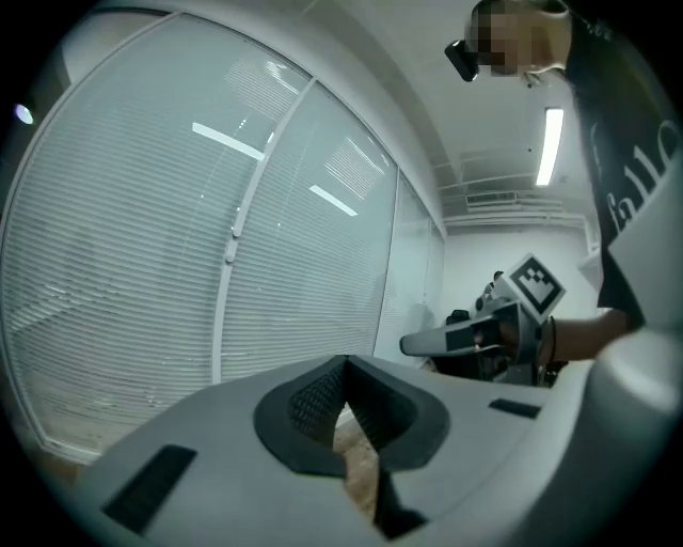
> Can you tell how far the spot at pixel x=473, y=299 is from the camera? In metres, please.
2.78 meters
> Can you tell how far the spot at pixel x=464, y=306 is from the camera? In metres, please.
2.86 meters
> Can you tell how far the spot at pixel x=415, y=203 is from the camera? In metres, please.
1.86 meters
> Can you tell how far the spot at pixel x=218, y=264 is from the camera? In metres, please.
0.52 meters
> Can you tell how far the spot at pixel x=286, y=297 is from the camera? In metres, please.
0.73 meters
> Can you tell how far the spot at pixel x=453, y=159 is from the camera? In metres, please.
2.11 meters
